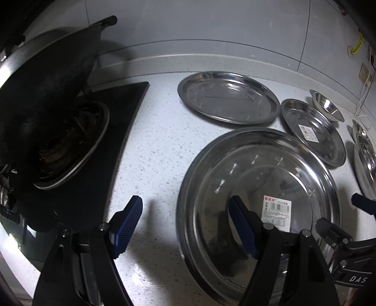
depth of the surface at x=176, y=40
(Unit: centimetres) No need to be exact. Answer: 26 cm
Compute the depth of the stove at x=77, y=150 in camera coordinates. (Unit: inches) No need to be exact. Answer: 7 in
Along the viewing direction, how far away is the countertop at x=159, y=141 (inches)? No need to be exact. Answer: 7 in
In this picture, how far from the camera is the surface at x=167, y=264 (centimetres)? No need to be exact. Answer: 10 cm
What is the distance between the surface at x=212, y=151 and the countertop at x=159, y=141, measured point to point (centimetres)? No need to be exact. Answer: 7 cm
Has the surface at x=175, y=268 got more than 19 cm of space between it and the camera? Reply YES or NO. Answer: NO
